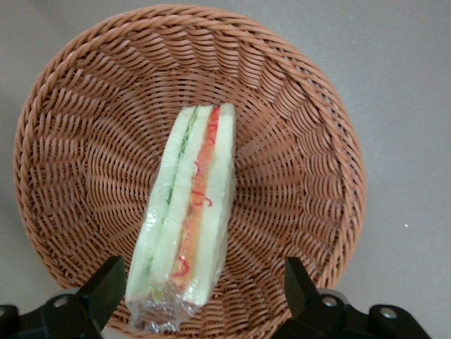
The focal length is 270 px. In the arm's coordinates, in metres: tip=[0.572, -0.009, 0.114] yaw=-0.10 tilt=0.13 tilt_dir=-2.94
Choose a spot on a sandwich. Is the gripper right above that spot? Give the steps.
Sandwich: at (185, 226)
Where the gripper would land: (207, 260)
Gap right in the image ≈ -0.015 m
Gap up in the image ≈ 0.019 m
Image right, in the arm's axes = (cos(yaw), sin(yaw)) = (cos(-0.10), sin(-0.10)) = (0.995, -0.100)
Image up, in the arm's axes = (-sin(yaw), cos(yaw)) = (0.100, 0.995)
Move = gap right * image right + gap up * image up = -0.015 * (0.995, -0.100) + 0.019 * (0.100, 0.995) = (-0.013, 0.020) m
Target = tip + move = (0.572, -0.009) + (-0.013, 0.020) = (0.559, 0.011) m
Distance to move = sqrt((-0.013)^2 + 0.020^2) = 0.024 m
Lined up (within 0.02 m)? 0.024 >= 0.02, so no
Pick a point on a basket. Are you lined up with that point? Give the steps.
Basket: at (296, 127)
Where the gripper would land: (207, 260)
Gap right in the image ≈ 0.060 m
Gap up in the image ≈ 0.074 m
Image right, in the arm's axes = (cos(yaw), sin(yaw)) = (cos(-0.10), sin(-0.10)) = (0.995, -0.100)
Image up, in the arm's axes = (-sin(yaw), cos(yaw)) = (0.100, 0.995)
Move = gap right * image right + gap up * image up = 0.060 * (0.995, -0.100) + 0.074 * (0.100, 0.995) = (0.067, 0.068) m
Target = tip + move = (0.572, -0.009) + (0.067, 0.068) = (0.639, 0.059) m
Distance to move = sqrt(0.067^2 + 0.068^2) = 0.095 m
Lined up (within 0.02 m)? 0.095 >= 0.02, so no
